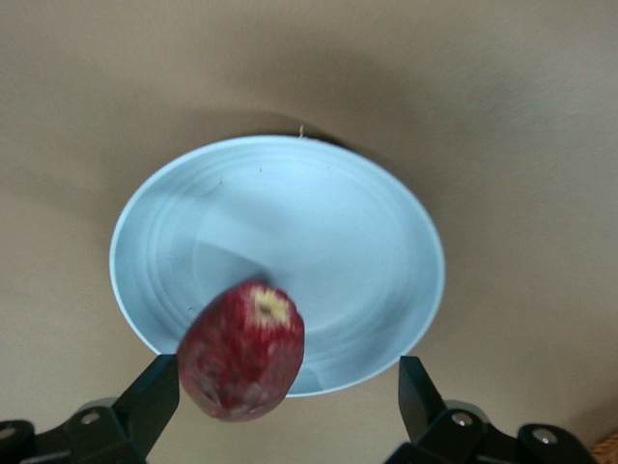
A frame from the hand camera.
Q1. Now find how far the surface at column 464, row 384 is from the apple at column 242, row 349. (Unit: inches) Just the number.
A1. 8.9

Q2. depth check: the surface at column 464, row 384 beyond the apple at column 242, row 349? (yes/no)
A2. yes

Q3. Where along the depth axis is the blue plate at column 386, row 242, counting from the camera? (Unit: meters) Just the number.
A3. 0.238

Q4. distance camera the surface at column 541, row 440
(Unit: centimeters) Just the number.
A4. 9.4

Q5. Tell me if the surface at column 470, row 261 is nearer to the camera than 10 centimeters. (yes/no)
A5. no

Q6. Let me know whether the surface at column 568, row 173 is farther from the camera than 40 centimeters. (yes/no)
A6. no

